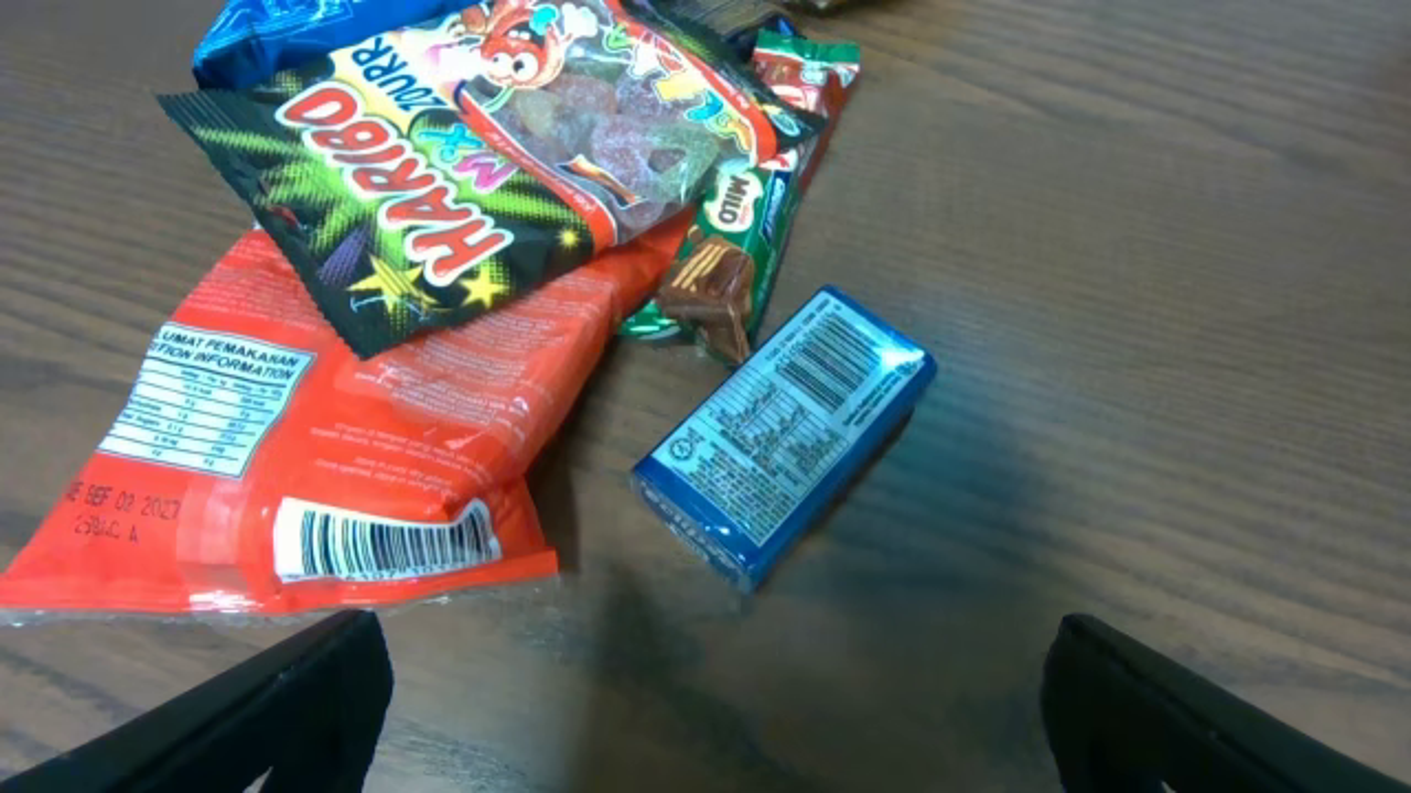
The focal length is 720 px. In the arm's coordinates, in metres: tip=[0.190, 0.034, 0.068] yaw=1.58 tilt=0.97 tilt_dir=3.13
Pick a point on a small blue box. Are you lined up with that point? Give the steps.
Small blue box: at (761, 454)
Where the gripper would land if it went straight down: (695, 712)
Error right in the picture ≈ 0.015 m
Error up in the picture ≈ 0.055 m
Picture right, in the arm's axes = (cos(yaw), sin(yaw)) = (cos(1.58), sin(1.58)) = (-0.009, 1.000)
Picture up, in the arm's axes = (-sin(yaw), cos(yaw)) = (-1.000, -0.009)
Move = error right × picture right + error up × picture up = 0.015 × (-0.009, 1.000) + 0.055 × (-1.000, -0.009) = (-0.055, 0.015) m
Target = tip + move = (0.190, 0.034) + (-0.055, 0.015) = (0.135, 0.049) m
Length of the move = √((-0.055)² + 0.015²) = 0.057 m
Lined up (within 0.02 m)? 0.057 ≥ 0.02, so no
